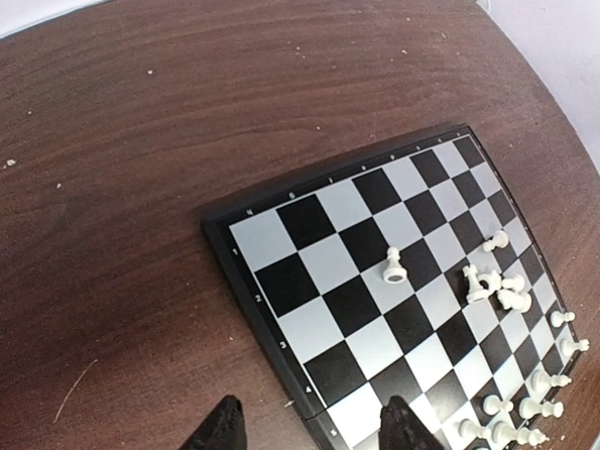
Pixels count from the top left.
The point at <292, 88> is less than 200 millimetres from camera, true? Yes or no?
No.
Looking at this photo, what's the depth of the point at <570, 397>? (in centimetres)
25.7 centimetres.
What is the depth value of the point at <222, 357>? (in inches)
7.7 inches.
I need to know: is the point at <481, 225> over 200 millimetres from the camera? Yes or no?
Yes.
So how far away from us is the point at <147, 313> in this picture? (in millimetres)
194 millimetres.
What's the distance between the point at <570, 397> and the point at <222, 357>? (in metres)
0.365 metres.
